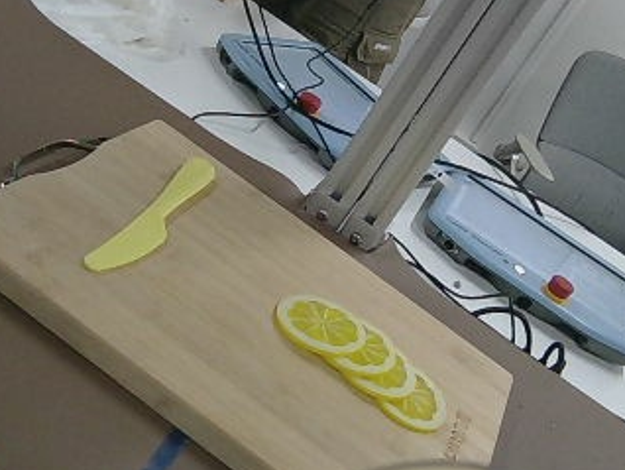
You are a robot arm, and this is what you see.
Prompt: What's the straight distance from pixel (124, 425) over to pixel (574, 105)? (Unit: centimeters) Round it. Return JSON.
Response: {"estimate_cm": 183}

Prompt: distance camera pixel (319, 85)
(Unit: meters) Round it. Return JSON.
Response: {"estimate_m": 1.18}

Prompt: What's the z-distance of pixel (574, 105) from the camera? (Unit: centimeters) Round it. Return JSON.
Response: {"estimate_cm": 211}

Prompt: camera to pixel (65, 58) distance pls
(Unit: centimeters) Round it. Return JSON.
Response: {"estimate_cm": 73}

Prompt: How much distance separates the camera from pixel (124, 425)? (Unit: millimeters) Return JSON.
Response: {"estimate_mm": 464}

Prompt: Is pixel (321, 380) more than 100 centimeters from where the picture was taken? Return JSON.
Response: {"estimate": false}

